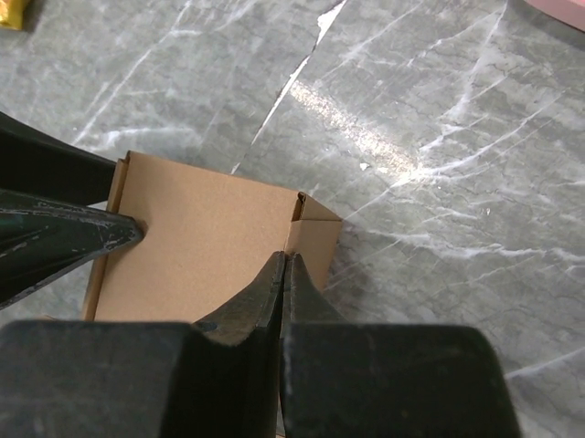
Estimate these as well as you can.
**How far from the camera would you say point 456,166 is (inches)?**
7.1 in

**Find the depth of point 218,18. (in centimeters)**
24.3 cm

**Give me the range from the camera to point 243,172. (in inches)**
9.1 in

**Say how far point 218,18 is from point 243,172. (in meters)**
0.109 m

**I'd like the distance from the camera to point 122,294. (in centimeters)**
18.8 cm

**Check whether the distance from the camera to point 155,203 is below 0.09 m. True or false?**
false

